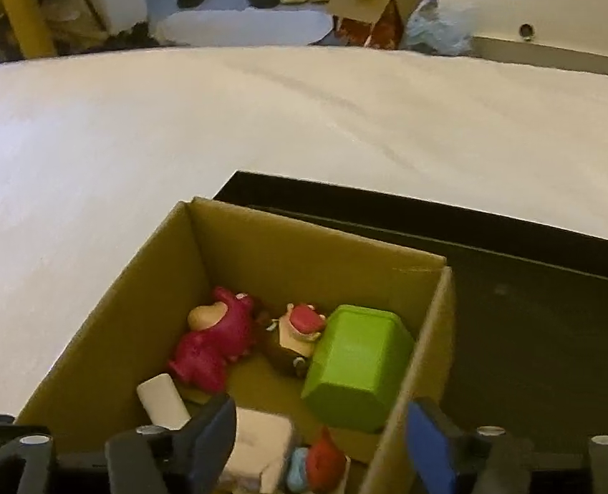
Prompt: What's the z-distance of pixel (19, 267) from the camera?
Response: 418 millimeters.

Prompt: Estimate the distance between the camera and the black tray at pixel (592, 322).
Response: 313 millimeters.

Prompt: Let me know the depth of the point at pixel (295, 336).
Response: 294 millimeters.

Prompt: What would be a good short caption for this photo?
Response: Colourful toys gathered together

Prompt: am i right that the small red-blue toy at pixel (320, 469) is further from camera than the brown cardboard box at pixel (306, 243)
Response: No.

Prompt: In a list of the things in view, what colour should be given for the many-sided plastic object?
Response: Green

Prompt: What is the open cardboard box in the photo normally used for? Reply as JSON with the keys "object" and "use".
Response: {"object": "cardboard box", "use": "storing or carrying things"}

